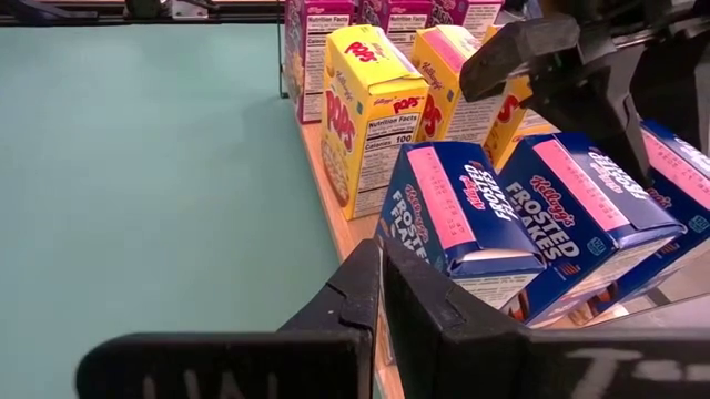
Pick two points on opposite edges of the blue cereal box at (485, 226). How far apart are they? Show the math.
Actual size ≈ 7.8 cm
Endpoints: (394, 169), (540, 260)
Size in pixels = sqrt((540 - 394)^2 + (260 - 169)^2) = 172 px
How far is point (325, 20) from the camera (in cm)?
29.3
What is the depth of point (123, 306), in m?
0.269
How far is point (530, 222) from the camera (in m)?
0.188
